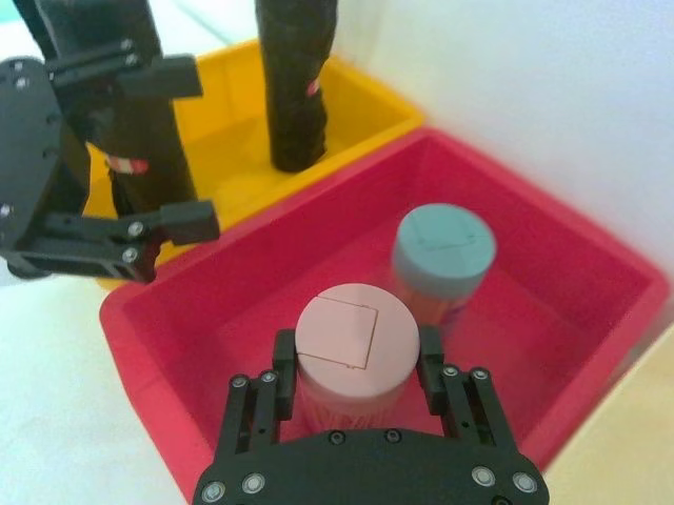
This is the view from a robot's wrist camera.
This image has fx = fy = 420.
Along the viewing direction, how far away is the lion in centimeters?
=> Not found
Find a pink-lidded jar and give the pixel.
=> 350,342
